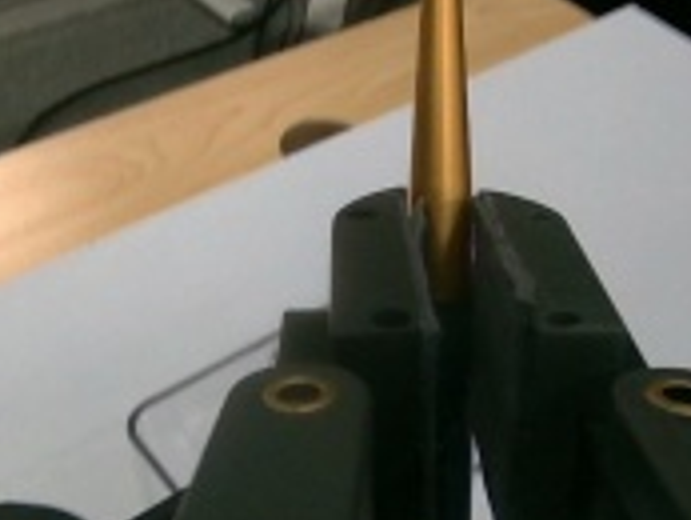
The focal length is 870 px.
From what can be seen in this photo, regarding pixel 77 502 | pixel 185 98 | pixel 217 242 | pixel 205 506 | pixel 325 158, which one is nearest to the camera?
pixel 205 506

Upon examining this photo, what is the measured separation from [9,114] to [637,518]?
5.122 feet

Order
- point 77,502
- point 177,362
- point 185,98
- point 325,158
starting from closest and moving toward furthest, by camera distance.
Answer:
point 77,502
point 177,362
point 325,158
point 185,98

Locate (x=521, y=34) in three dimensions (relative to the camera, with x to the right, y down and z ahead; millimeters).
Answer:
(117, -148, 585)

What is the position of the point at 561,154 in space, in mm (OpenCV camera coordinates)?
(114, -55, 459)

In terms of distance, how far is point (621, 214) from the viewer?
429mm

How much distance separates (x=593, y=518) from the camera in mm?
82

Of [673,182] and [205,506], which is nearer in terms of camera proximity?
[205,506]

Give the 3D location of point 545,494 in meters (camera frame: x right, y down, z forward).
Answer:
(0.021, 0.024, 0.087)

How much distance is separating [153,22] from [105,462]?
5.103 ft

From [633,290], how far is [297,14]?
146.8 cm

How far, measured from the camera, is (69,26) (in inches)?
67.13

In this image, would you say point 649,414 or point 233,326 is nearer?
point 649,414

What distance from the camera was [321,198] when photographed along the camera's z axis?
41.9 cm

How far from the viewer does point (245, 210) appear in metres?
0.408

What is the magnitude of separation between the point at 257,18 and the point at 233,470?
1.735 m

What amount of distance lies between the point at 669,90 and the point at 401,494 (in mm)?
480

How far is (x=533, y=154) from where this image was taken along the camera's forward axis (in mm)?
457

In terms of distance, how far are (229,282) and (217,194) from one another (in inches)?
2.24

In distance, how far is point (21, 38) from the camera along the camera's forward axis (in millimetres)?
1659

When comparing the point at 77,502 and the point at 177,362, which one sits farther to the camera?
the point at 177,362

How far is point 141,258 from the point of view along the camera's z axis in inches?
15.00

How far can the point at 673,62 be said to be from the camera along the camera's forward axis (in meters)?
0.533
